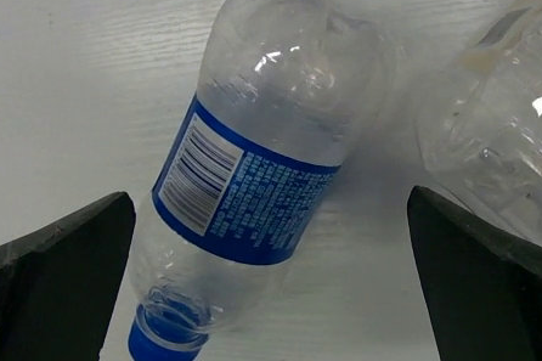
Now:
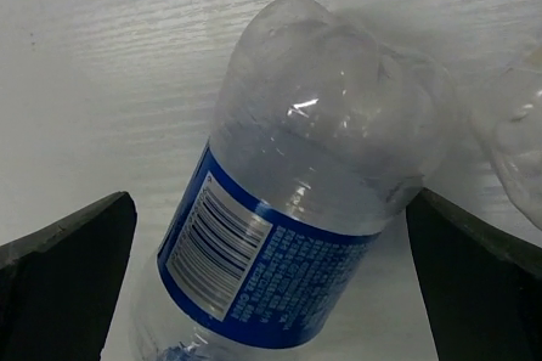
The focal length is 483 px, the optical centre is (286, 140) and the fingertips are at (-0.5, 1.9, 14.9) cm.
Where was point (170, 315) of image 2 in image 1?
[162, 237]
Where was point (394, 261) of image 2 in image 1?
[356, 210]
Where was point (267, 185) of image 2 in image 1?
[240, 119]
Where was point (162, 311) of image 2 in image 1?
[156, 235]
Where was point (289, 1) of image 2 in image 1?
out of view
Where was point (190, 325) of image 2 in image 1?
[177, 241]
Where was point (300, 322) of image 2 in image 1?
[269, 241]
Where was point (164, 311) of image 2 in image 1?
[158, 234]
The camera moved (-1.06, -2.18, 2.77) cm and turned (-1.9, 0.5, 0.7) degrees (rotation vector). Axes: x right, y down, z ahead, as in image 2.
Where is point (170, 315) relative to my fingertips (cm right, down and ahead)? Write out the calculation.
Same point in image 1: (162, 237)
Lens distortion: small
Corrected for the turn = (162, 237) rotated by (1.9, -0.5, -0.7) degrees = (159, 222)
Disparity in y = 222 - 315 = -93 px
Pixels from centre = 222 - 140 = 82 px
Depth = (focal length * move down - pixels from centre * move ahead) / disparity = (483 * (-2.18) - 82 * 2.77) / (-93) = (-1052.94 - 227.14) / (-93) = -1280.08 / (-93) = 13.8 cm
Right of the camera = (x - centre x) * depth / focal length = (170 - 286) * 13.8 / 483 = -3.3 cm
Down from the camera = (y - centre y) * depth / focal length = (315 - 140) * 13.8 / 483 = 5.0 cm
From the fingertips = (right, down, depth) - fingertips = (-3.3, 5.0, 13.8) - (-0.5, 1.9, 14.9) = (-2.8, 3.1, -1.1) cm
If I closed now, would that point be between the fingertips? maybe
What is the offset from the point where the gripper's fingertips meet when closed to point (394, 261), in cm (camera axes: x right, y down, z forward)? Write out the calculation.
Same point in image 1: (356, 210)
Lens distortion: small
Corrected for the turn = (356, 210) rotated by (1.9, -0.5, -0.7) degrees = (352, 193)
Disparity in y = 193 - 261 = -68 px
Pixels from centre = 193 - 140 = 53 px
Depth = (focal length * move down - pixels from centre * move ahead) / disparity = (483 * (-2.18) - 53 * 2.77) / (-68) = (-1052.94 - 146.81) / (-68) = -1199.75 / (-68) = 17.6 cm
Right of the camera = (x - centre x) * depth / focal length = (394 - 286) * 17.6 / 483 = 3.9 cm
Down from the camera = (y - centre y) * depth / focal length = (261 - 140) * 17.6 / 483 = 4.4 cm
From the fingertips = (right, down, depth) - fingertips = (3.9, 4.4, 17.6) - (-0.5, 1.9, 14.9) = (4.4, 2.5, 2.7) cm
If I closed now, would that point be between the fingertips? no
